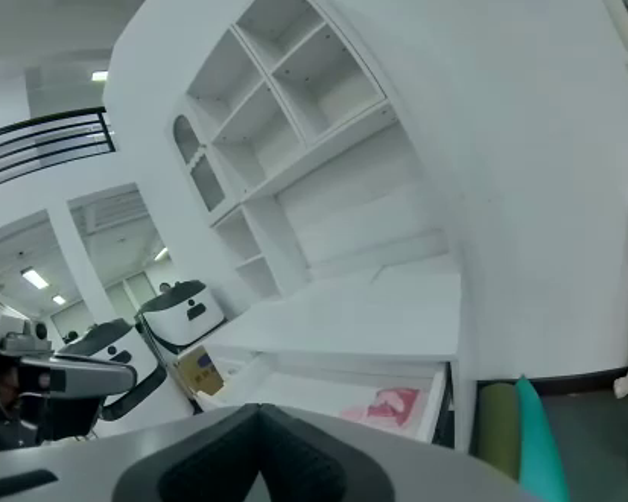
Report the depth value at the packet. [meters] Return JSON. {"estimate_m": 0.404}
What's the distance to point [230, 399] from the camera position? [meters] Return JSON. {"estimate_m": 0.564}
